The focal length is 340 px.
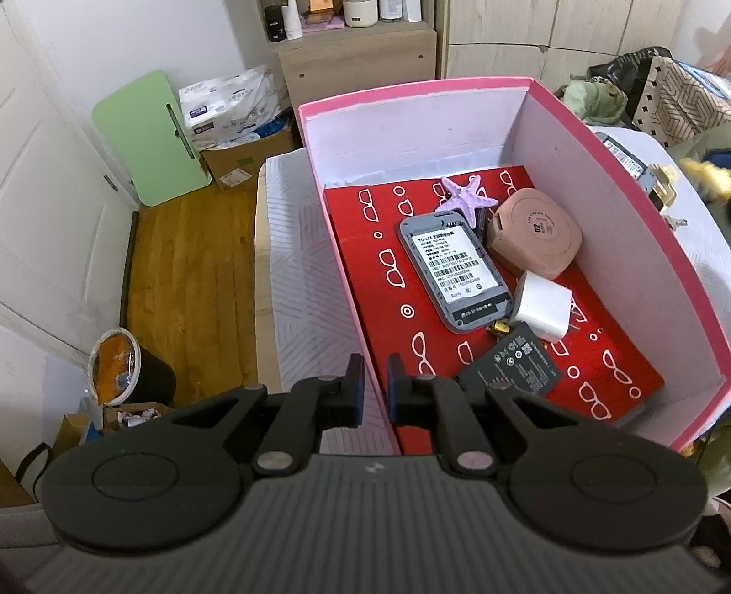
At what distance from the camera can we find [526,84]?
243mm

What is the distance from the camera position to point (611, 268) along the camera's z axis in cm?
22.3

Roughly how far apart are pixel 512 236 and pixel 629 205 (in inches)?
3.81

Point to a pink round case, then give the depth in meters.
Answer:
(535,231), 0.247 meters

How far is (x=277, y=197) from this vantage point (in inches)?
12.73

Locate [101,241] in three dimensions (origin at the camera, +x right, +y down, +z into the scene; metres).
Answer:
(-1.035, -0.154, 1.006)

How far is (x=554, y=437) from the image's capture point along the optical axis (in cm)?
6.1

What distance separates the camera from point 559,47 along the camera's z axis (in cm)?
80.7

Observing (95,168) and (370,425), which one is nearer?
(370,425)

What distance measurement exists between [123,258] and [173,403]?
2.151ft

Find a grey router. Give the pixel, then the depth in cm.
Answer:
(452, 274), 24.3 cm

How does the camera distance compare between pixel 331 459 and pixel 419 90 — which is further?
pixel 419 90

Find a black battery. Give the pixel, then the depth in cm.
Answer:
(512, 370), 20.5 cm

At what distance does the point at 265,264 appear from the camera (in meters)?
0.289

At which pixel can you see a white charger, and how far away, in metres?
[544, 306], 0.222 metres

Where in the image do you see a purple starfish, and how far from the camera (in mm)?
(464, 199), 273 mm

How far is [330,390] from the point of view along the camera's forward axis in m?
0.097

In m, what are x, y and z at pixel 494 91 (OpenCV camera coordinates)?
(0.106, -0.163, 0.247)

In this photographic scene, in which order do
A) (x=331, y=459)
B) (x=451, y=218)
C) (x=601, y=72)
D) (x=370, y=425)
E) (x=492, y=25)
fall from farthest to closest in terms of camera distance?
(x=601, y=72) > (x=492, y=25) > (x=451, y=218) > (x=370, y=425) > (x=331, y=459)

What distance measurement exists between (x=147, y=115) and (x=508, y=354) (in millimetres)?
1400

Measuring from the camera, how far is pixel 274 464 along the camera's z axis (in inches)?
2.30

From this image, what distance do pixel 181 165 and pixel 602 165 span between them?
56.98 inches
